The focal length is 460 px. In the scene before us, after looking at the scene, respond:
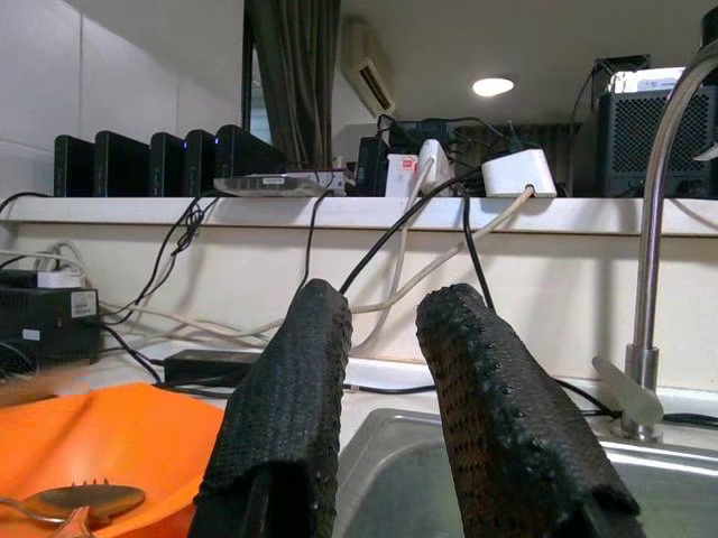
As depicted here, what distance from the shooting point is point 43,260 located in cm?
69.2

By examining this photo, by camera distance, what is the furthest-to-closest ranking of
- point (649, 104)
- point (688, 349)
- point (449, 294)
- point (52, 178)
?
point (52, 178) > point (649, 104) > point (688, 349) > point (449, 294)

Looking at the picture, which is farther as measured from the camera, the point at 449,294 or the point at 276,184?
the point at 276,184

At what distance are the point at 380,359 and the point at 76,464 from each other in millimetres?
351

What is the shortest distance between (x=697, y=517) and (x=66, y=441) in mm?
509

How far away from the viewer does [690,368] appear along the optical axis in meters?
0.480

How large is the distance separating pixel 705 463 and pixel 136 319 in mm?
695

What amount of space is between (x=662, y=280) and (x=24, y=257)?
85.9cm

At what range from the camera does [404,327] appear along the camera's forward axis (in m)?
0.564

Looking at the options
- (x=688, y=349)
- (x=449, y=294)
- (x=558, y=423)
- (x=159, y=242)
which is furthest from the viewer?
(x=159, y=242)

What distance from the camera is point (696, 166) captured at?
539 millimetres

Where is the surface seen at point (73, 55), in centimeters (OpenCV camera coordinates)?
(-53.6, -39.5, 83.3)

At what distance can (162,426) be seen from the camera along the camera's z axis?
0.320m

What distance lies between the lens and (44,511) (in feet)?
0.847

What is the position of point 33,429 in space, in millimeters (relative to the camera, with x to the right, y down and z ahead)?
(-219, 110, 299)

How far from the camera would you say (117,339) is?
23.84 inches

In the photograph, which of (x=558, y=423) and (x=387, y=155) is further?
(x=387, y=155)

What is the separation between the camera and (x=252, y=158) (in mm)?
699

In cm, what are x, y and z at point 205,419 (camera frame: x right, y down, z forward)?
(-10.8, 10.9, 31.3)

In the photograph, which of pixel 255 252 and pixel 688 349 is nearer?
pixel 688 349

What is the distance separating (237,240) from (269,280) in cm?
7.7

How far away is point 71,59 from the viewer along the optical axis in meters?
0.828

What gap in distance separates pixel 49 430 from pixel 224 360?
10.27 inches
